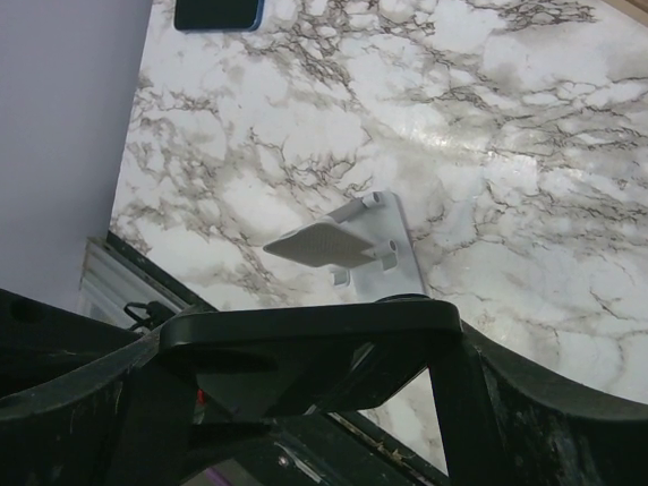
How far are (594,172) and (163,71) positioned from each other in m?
0.530

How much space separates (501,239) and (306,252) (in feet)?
0.507

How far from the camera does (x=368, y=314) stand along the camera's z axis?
114 mm

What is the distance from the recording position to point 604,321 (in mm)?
307

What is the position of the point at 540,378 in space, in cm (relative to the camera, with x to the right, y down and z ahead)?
(4.0, 2.5, 8.0)

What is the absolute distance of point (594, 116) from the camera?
31.0 cm

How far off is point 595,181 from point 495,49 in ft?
0.426

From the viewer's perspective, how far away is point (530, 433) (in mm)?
63

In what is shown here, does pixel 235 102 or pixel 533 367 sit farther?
pixel 235 102

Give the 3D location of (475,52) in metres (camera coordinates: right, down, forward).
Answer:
(0.123, -0.154, 0.359)

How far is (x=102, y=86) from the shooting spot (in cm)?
64.8

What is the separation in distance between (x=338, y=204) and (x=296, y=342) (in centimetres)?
33.1

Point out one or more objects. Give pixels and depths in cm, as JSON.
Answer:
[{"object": "phone", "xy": [312, 326], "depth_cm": 11.4}, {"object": "stand", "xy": [350, 245], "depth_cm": 33.8}]

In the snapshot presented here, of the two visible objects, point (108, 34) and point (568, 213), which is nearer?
point (568, 213)

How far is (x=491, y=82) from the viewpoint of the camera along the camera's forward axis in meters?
0.352

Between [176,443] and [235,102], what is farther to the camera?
[235,102]

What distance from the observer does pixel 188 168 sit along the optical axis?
574 millimetres

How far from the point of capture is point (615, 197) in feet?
0.995
